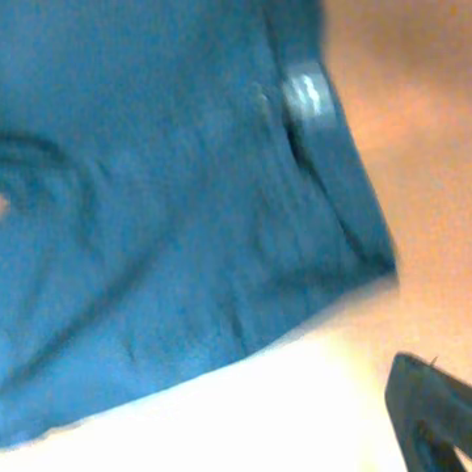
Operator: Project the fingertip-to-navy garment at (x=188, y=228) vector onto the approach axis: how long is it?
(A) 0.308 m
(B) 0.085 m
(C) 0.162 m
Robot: A
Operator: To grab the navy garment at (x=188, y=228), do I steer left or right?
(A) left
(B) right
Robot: B
